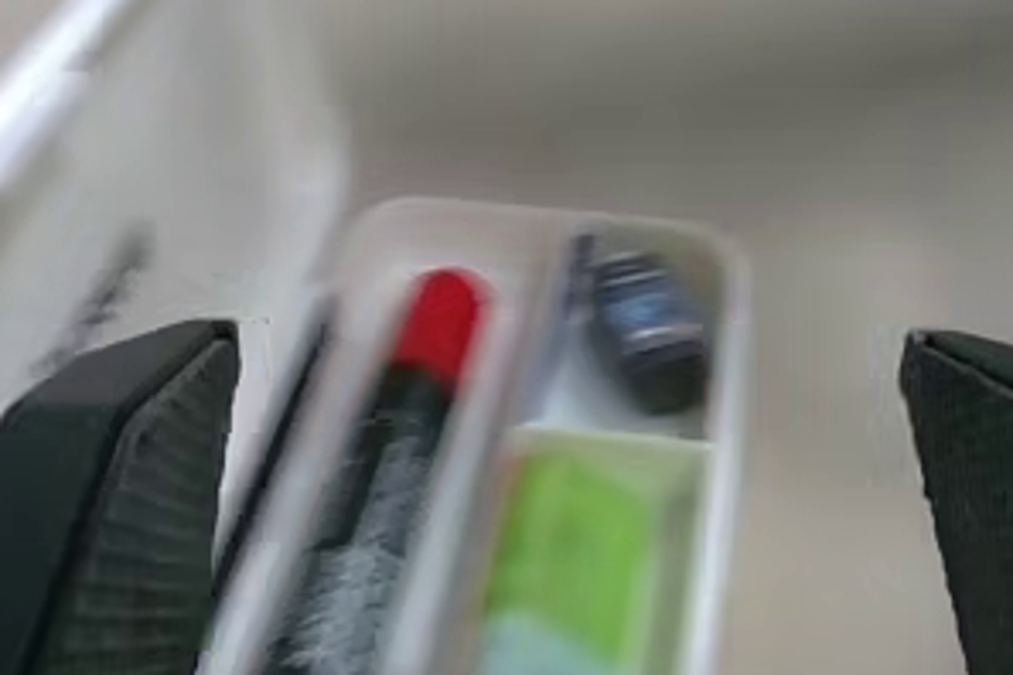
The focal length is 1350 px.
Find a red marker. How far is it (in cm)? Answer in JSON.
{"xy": [322, 663], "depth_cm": 22.5}
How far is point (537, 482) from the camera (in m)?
0.248
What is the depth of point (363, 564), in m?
0.242
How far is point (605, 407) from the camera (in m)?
0.272
